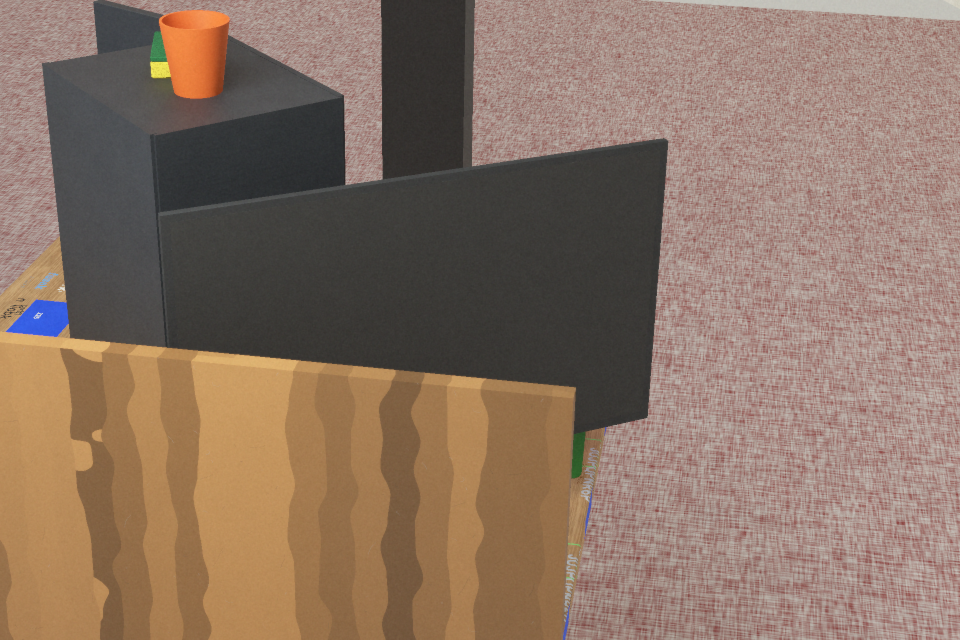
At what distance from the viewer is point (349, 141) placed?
4955 mm

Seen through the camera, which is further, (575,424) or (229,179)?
(575,424)

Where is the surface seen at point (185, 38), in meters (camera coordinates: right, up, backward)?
(-0.311, 0.297, -1.734)

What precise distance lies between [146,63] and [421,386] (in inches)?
25.64

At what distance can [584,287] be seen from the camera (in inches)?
70.62

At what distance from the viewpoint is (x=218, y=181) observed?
173.4cm

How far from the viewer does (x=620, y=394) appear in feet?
6.166

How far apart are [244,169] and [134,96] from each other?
5.92 inches

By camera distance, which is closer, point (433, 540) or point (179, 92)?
point (433, 540)

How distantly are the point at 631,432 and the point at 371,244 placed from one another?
1851 millimetres

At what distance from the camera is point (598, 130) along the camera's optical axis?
5.085m

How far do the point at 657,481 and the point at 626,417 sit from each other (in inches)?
54.78

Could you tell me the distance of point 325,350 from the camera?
5.536 ft

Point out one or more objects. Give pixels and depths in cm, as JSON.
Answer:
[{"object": "cup", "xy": [196, 51], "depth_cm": 174.3}]

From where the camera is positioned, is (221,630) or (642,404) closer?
(221,630)

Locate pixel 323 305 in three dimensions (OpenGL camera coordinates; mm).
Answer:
(-159, 15, -1664)

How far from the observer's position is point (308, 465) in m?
1.499

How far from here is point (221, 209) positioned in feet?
5.158
